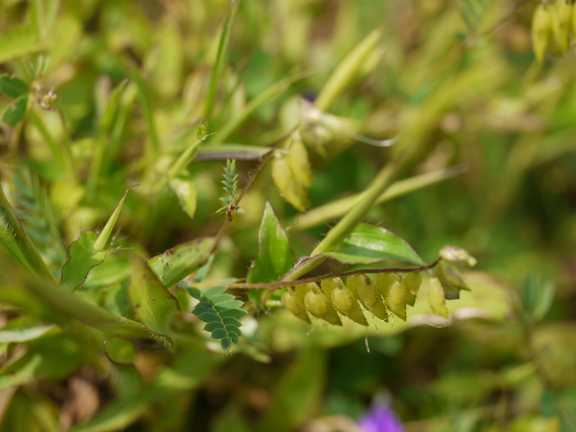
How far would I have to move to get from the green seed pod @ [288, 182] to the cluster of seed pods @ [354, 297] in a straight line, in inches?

1.0 in

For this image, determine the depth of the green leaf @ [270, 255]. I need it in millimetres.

112 mm

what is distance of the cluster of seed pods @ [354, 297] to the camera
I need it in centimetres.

10.1 cm

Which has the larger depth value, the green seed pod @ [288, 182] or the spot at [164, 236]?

the spot at [164, 236]

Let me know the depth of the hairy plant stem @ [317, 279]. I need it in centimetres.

10.0 cm

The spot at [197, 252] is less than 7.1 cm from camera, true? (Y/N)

N

